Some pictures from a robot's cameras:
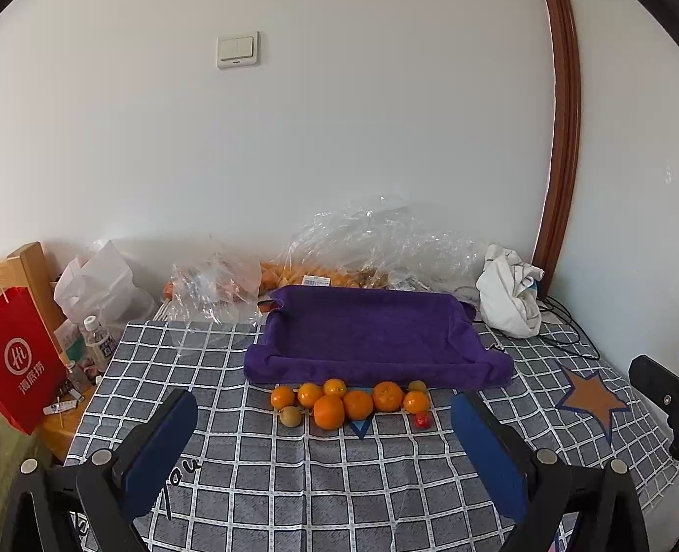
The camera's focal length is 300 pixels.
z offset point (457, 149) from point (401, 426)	27.6 cm
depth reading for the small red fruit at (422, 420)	33.6 cm
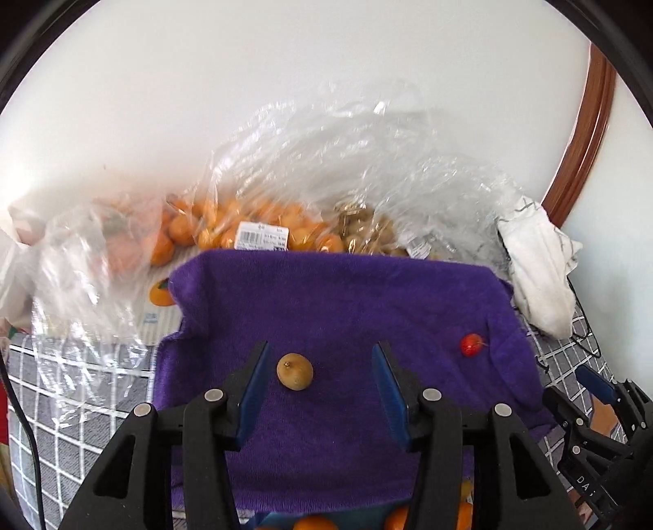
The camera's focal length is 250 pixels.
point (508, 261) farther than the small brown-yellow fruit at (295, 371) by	14.5 cm
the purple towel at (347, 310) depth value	23.6 cm
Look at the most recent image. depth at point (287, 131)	22.8 cm
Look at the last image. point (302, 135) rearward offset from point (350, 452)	8.4 cm
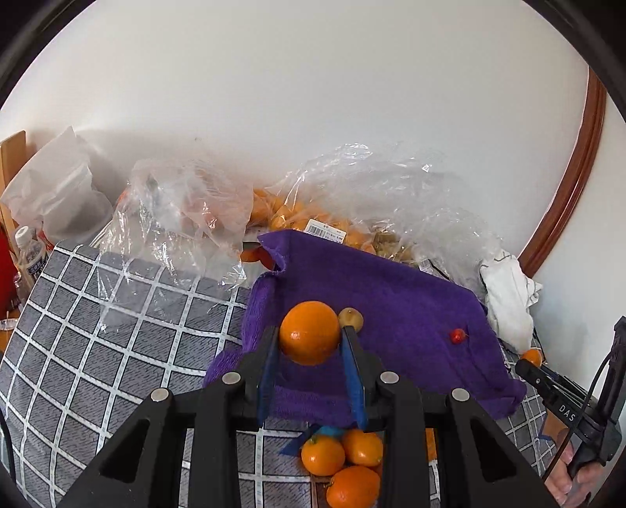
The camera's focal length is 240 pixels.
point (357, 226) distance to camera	36.6 cm
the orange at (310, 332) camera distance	10.7 cm
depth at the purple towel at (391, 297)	31.6 cm
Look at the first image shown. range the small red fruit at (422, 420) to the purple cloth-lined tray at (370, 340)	17.6 cm
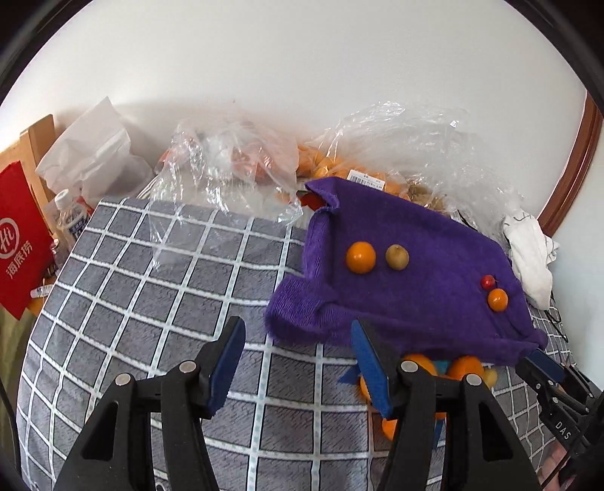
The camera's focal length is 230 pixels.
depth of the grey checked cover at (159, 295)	17.7 cm
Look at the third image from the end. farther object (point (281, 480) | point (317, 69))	point (317, 69)
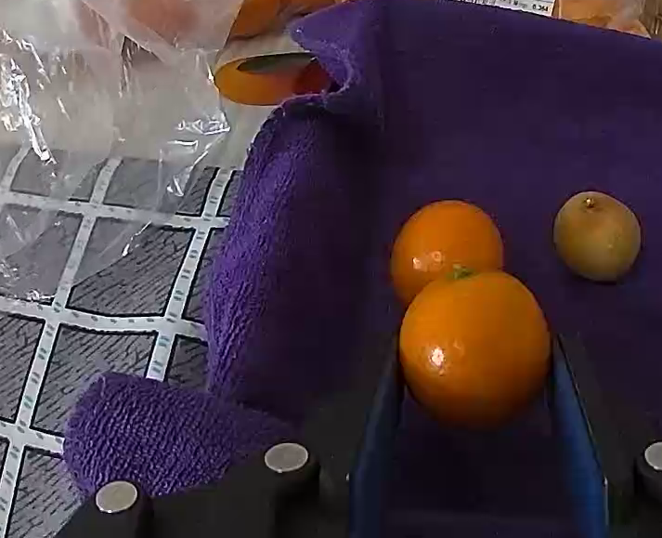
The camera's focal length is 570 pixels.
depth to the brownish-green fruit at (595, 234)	15.1 cm
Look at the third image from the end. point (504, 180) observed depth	37.9 cm
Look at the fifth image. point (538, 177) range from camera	19.4 cm
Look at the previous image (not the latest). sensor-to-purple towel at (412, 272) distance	24.9 cm
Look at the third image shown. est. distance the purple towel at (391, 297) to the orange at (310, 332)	23.8 cm
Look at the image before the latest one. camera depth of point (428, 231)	30.7 cm
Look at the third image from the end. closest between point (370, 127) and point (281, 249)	point (281, 249)
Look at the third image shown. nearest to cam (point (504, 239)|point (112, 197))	point (112, 197)
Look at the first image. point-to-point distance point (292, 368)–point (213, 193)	43.4 cm
